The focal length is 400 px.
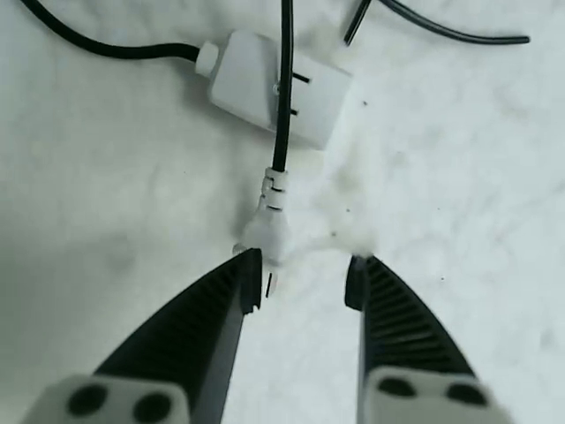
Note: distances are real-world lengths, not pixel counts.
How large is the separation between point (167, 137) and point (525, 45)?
149 millimetres

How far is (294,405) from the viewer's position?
17.6cm

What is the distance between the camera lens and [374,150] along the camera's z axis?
16.3cm

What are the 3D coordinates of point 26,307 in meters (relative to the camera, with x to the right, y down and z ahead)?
(-0.106, 0.038, 0.160)

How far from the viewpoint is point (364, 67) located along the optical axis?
0.158m

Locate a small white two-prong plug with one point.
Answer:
[270, 226]

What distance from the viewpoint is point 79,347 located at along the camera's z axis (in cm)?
16.4

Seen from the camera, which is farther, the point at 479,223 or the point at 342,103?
the point at 479,223

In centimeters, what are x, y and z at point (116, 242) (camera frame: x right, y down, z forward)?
(-7.0, 1.2, 15.9)

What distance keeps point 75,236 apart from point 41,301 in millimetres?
31

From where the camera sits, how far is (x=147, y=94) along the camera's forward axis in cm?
15.2

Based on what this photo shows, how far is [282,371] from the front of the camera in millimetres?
174

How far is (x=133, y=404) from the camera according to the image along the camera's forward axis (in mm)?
72

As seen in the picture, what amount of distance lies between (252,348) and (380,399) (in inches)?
4.14

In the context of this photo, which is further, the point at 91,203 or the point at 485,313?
the point at 485,313

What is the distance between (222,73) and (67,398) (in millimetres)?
110

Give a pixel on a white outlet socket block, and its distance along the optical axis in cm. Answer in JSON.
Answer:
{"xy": [274, 88], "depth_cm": 14.2}

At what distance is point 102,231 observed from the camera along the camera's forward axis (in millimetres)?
158
